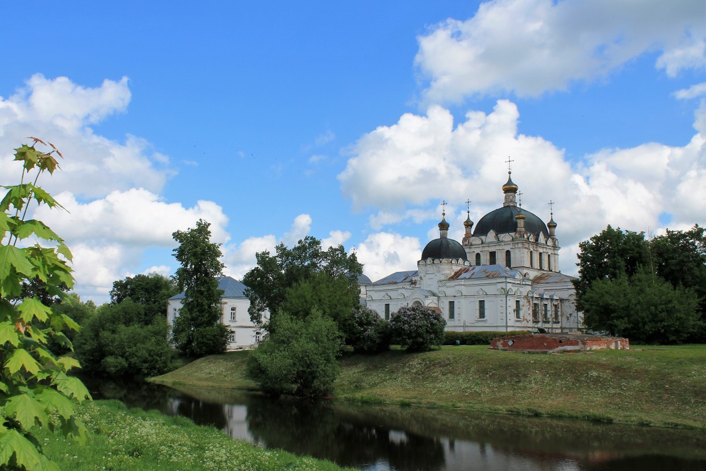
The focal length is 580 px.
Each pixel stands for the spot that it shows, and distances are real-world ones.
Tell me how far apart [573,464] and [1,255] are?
59.5ft

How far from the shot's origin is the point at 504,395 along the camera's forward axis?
97.3ft

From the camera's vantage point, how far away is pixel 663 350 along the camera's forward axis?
32.4 m

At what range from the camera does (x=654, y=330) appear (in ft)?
126

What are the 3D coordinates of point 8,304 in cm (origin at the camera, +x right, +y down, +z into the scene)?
(-268, 54, 453)

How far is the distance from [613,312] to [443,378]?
1540 cm

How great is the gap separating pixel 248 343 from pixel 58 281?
5759 cm

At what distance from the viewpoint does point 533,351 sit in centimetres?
3466

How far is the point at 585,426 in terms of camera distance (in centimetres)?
2388

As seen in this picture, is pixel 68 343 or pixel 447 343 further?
pixel 447 343

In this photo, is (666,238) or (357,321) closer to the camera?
(357,321)

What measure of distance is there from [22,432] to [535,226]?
6884 cm

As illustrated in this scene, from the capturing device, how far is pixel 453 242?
63.2 meters

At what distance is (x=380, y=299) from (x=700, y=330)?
94.4ft

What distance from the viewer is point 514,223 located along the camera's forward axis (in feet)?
221

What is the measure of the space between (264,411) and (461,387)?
35.1ft

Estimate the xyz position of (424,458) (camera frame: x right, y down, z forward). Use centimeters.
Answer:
(238, 740, 1934)

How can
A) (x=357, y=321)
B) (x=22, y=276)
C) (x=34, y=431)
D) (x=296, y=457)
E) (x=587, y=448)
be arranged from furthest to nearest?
(x=357, y=321) → (x=587, y=448) → (x=296, y=457) → (x=34, y=431) → (x=22, y=276)

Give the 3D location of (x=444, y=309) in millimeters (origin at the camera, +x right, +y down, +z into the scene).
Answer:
(8901, 7225, 56469)

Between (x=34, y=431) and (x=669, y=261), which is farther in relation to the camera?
(x=669, y=261)

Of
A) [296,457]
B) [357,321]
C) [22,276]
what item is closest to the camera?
[22,276]

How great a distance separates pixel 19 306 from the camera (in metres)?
4.61

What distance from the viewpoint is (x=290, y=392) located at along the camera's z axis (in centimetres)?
3459
